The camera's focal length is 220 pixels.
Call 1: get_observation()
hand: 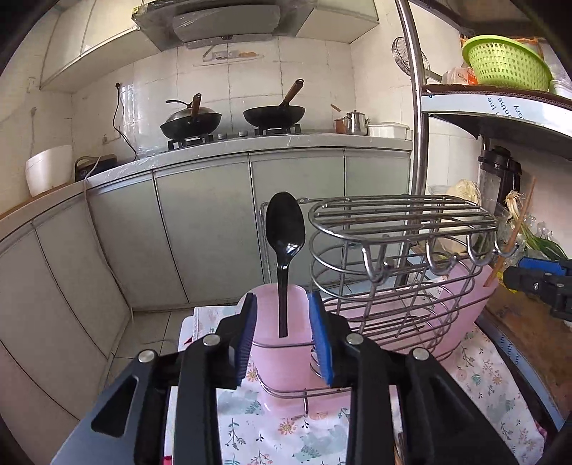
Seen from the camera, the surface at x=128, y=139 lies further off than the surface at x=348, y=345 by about 975 millimetres.
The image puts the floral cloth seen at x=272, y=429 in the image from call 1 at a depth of 192 millimetres.
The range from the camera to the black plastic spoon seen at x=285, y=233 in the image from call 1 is 173 millimetres.
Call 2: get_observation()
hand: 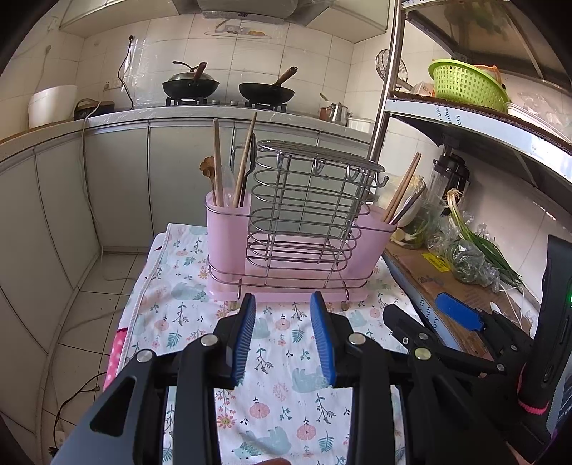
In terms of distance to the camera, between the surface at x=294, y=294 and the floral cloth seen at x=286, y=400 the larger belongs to the surface at x=294, y=294.
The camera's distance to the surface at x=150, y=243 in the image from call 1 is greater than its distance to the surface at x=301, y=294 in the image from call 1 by 666 millimetres.
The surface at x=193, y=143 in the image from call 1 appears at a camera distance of 974 millimetres.
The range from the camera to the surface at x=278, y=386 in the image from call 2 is 232 millimetres.
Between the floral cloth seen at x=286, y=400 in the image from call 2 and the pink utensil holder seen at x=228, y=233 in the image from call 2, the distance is 219 millimetres.
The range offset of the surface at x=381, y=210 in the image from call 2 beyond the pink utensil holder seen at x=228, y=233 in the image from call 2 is 61 millimetres.
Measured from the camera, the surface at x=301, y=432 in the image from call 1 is 187 millimetres away.
